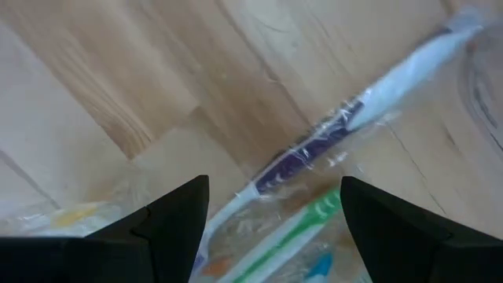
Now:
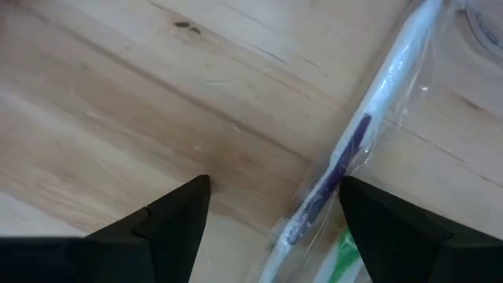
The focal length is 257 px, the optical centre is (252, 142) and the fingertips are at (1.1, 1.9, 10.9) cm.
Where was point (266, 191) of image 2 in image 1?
[263, 137]
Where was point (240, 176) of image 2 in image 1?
[248, 115]
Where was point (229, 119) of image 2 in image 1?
[262, 64]
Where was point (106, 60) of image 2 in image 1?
out of view
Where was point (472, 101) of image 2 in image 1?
[452, 136]
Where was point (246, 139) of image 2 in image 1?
[268, 87]
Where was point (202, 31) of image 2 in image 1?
out of view
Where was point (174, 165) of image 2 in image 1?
[199, 83]
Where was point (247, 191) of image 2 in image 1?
[248, 131]
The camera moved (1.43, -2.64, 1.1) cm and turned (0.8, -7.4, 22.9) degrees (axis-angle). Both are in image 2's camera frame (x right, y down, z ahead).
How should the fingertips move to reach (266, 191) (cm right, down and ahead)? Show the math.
Match in image 1: (263, 137)
Lens distortion: small
Corrected for the turn = (263, 137) rotated by (-0.8, 7.4, -22.9) degrees = (294, 130)
Disparity in y = 130 − 191 = -61 px
Pixels from centre = 130 − 142 = -12 px
Depth = (focal length × move down − pixels from centre × move ahead) ÷ disparity = (257 × (-2.64) − (-12) × 1.1) ÷ (-61) = (-678.48 − (-13.2)) ÷ (-61) = -665.28 ÷ (-61) = 10.9 cm
Right of the camera = (x − centre x) × depth ÷ focal length = (266 − 252) × 10.9 ÷ 257 = 0.6 cm
Down from the camera = (y − centre y) × depth ÷ focal length = (191 − 142) × 10.9 ÷ 257 = 2.1 cm
Offset = (right, down, depth) − fingertips = (0.6, 2.1, 10.9) − (1.1, 1.9, 10.9) = (-0.5, 0.2, 0.0) cm
Between the fingers? yes
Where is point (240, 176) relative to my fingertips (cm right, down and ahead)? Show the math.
Match in image 1: (248, 115)
Lens distortion: small
Corrected for the turn = (248, 115) rotated by (-0.8, 7.4, -22.9) degrees = (271, 116)
Disparity in y = 116 − 176 = -60 px
Pixels from centre = 116 − 142 = -26 px
Depth = (focal length × move down − pixels from centre × move ahead) ÷ disparity = (257 × (-2.64) − (-26) × 1.1) ÷ (-60) = (-678.48 − (-28.6)) ÷ (-60) = -649.88 ÷ (-60) = 10.8 cm
Right of the camera = (x − centre x) × depth ÷ focal length = (240 − 252) × 10.8 ÷ 257 = -0.5 cm
Down from the camera = (y − centre y) × depth ÷ focal length = (176 − 142) × 10.8 ÷ 257 = 1.4 cm
Offset = (right, down, depth) − fingertips = (-0.5, 1.4, 10.8) − (1.1, 1.9, 10.9) = (-1.6, -0.5, -0.1) cm
Between the fingers? yes
